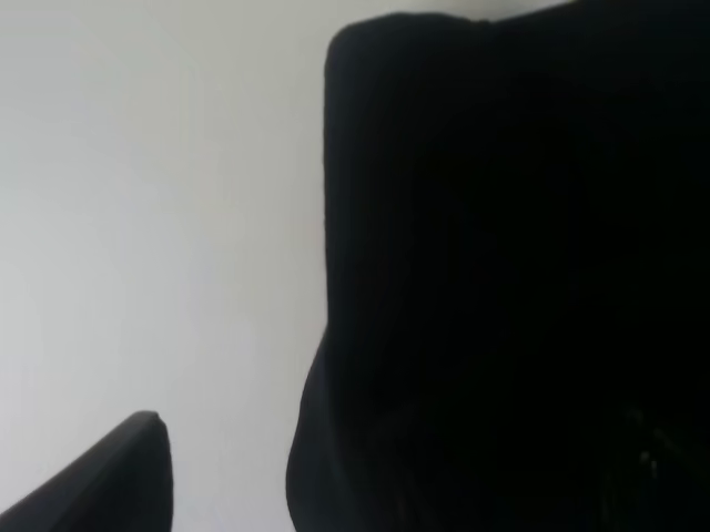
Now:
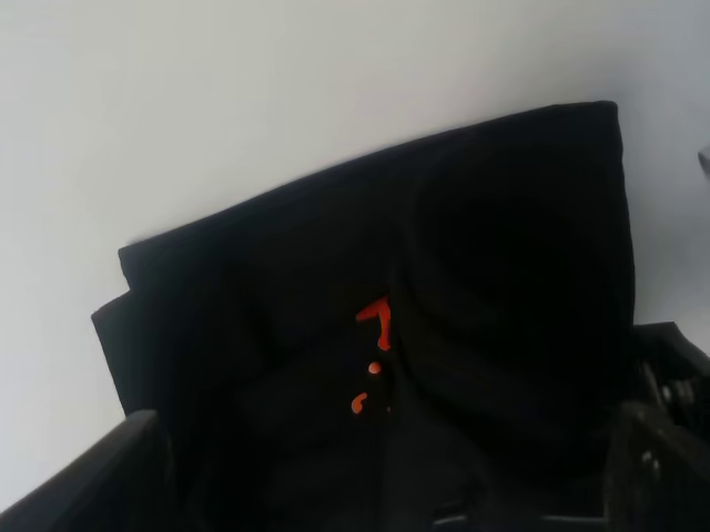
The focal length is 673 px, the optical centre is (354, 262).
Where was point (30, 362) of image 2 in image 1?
[204, 224]
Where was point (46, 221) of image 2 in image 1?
[252, 42]
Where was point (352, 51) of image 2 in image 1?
out of view
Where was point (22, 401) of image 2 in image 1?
[187, 272]
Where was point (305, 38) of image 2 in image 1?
out of view
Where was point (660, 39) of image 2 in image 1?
out of view
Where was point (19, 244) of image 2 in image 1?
[216, 68]
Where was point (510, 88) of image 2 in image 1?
out of view
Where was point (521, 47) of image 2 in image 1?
out of view
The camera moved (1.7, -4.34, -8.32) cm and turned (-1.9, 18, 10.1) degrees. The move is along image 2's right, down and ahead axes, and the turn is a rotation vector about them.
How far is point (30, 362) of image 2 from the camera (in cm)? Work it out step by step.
Same point in image 1: (204, 224)
Lens distortion: small
Corrected for the turn = (204, 224) rotated by (1.9, -18, -10.1) degrees = (-50, 246)
Shift in y = 246 - 362 = -116 px
Pixels from centre = 246 - 262 = -16 px
Depth = (focal length * move down - pixels from centre * move ahead) / shift = (673 * (-4.34) - (-16) * (-8.32)) / (-116) = (-2920.82 - 133.12) / (-116) = -3053.94 / (-116) = 26.3 cm
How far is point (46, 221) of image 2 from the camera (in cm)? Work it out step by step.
Same point in image 1: (252, 42)
Lens distortion: small
Corrected for the turn = (252, 42) rotated by (1.9, -18, -10.1) degrees = (-31, 34)
Shift in y = 34 - 221 = -187 px
Pixels from centre = 34 - 262 = -228 px
Depth = (focal length * move down - pixels from centre * move ahead) / shift = (673 * (-4.34) - (-228) * (-8.32)) / (-187) = (-2920.82 - 1896.96) / (-187) = -4817.78 / (-187) = 25.8 cm
